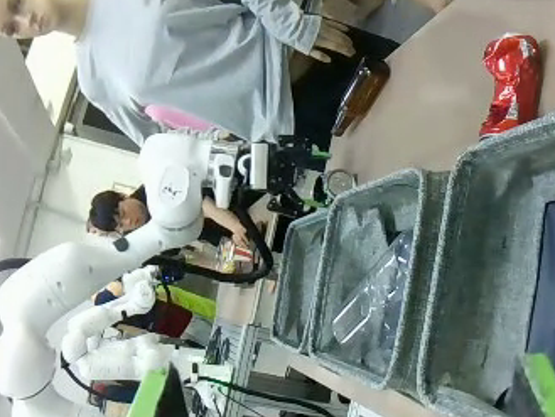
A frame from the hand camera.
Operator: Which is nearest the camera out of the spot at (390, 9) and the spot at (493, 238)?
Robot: That would be the spot at (493, 238).
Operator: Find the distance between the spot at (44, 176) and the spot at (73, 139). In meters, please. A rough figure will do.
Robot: It's about 0.4 m.
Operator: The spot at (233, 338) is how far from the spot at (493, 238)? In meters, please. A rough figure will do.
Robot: roughly 2.1 m
